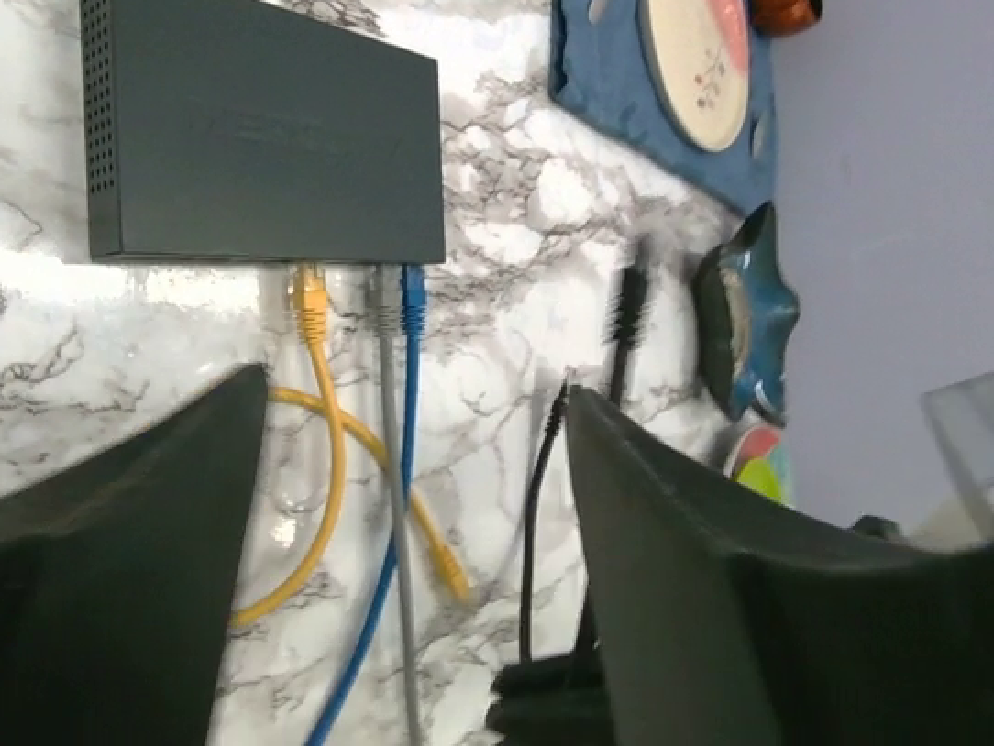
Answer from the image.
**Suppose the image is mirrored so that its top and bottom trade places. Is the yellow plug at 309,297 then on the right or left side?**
Left

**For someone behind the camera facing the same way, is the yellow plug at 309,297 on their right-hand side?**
No

